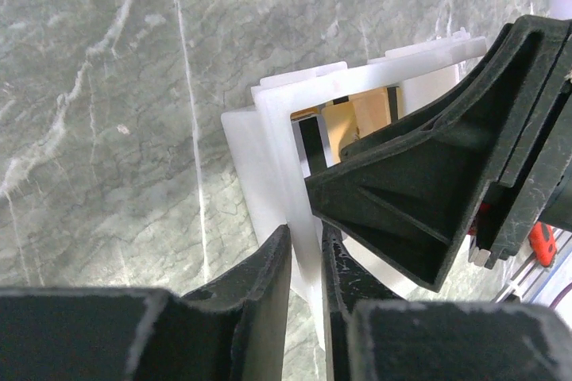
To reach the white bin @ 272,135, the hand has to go left.
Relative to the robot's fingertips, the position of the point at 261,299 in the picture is lower.
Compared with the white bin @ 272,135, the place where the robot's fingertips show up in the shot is lower.
